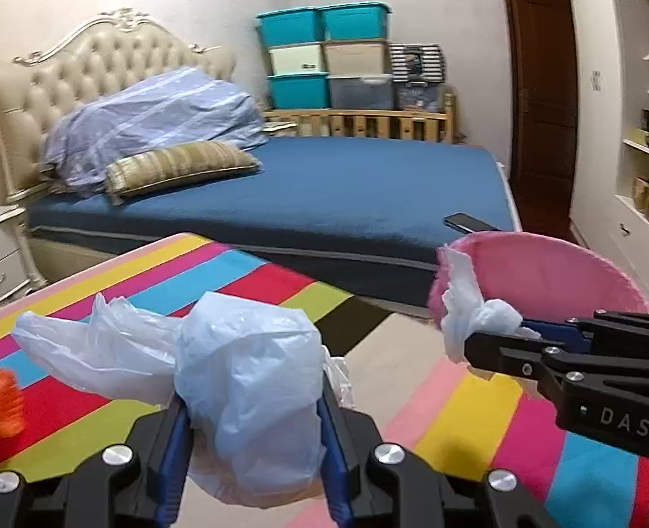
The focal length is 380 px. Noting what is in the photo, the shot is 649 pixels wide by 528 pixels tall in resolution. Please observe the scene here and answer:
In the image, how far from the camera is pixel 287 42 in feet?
10.281

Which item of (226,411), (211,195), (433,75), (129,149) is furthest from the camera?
(433,75)

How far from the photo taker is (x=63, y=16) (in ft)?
4.808

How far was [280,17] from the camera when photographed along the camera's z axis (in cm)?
302.4

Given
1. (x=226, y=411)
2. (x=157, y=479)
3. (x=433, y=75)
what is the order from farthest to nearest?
(x=433, y=75) > (x=226, y=411) > (x=157, y=479)

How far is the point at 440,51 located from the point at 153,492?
3407 mm

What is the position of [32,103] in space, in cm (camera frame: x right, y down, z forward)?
(-138.2, -83.7, 136.1)

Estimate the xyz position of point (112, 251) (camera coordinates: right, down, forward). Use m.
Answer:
(-0.761, -0.055, 1.236)

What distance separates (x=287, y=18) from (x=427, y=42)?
4.763ft

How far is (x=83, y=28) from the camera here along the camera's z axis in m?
1.563

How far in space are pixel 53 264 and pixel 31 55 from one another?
1151 millimetres

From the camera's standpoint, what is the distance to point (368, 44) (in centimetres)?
288.7

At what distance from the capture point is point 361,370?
263mm

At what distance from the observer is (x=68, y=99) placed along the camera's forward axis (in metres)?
1.548

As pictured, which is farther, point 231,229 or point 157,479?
point 231,229

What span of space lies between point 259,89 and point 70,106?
6.810 ft

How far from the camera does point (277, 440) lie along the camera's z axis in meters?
0.084

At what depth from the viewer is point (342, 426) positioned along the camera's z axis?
8.8 centimetres

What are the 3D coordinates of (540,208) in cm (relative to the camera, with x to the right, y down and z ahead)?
(201.1, -52.2, 311.3)

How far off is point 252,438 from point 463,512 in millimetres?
51

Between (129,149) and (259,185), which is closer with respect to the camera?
(259,185)

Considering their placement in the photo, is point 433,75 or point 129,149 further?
point 433,75

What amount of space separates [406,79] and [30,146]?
9.060 ft
